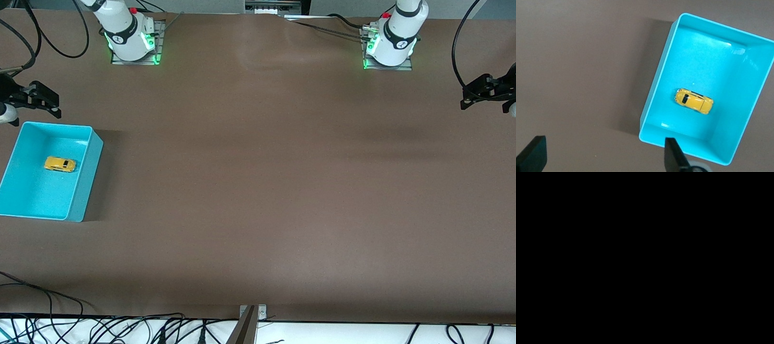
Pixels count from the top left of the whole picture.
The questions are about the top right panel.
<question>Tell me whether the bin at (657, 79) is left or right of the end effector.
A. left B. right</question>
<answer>B</answer>
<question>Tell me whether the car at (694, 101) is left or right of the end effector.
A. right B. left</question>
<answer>A</answer>
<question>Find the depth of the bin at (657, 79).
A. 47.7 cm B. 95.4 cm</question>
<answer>A</answer>
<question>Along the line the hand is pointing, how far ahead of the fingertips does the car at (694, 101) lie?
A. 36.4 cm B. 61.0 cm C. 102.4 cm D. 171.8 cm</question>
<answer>A</answer>
